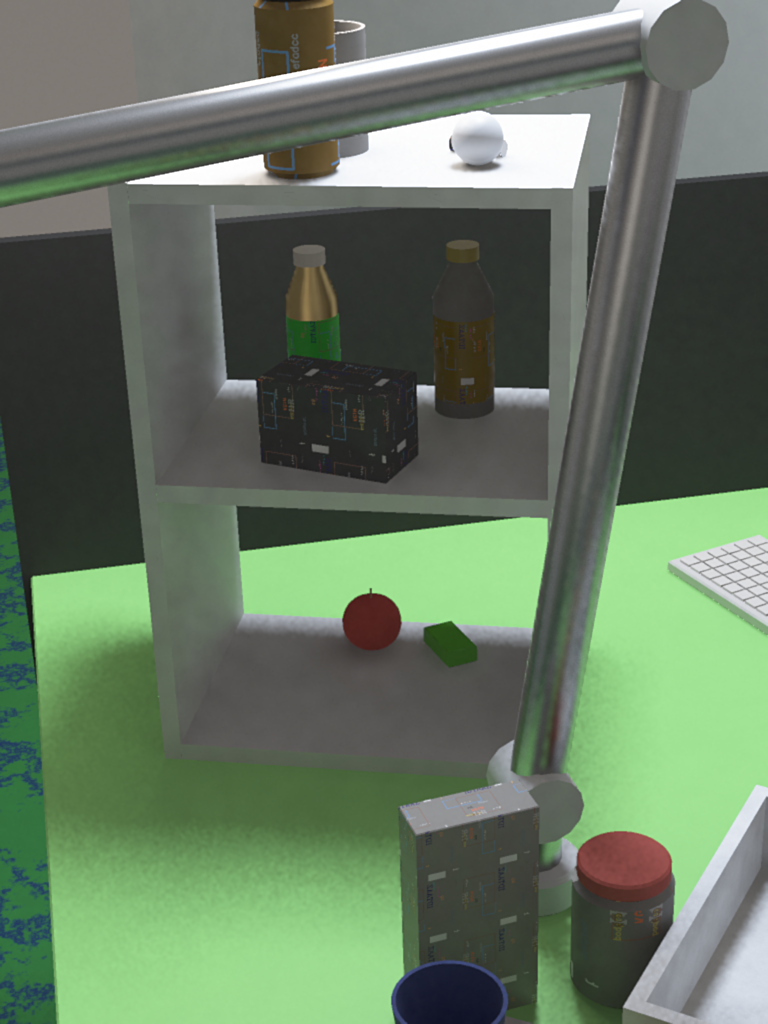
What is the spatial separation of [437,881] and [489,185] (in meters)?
0.535

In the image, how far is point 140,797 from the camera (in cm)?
156.7

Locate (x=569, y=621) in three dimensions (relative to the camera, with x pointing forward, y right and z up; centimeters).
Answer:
(130.1, 14.1, -8.3)

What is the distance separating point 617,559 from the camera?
1.968 meters

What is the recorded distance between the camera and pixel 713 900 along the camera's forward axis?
4.313ft

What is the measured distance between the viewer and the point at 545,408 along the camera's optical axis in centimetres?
163.4

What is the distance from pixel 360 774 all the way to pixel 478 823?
1.263ft

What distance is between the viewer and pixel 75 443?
191.8cm

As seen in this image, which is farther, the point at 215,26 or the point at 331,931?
the point at 215,26

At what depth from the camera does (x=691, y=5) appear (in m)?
1.118

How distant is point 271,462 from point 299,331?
0.495 ft

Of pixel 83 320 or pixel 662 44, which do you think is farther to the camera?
pixel 83 320

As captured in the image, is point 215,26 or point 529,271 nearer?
point 529,271

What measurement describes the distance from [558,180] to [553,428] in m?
0.203

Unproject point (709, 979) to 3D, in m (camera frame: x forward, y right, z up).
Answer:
(1.318, 0.250, -0.359)

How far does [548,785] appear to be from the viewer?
1.347 meters

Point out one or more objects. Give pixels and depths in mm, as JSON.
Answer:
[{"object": "bottle", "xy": [463, 336], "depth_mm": 1581}, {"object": "block", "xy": [450, 644], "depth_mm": 1732}]

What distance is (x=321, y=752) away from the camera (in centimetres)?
159.5
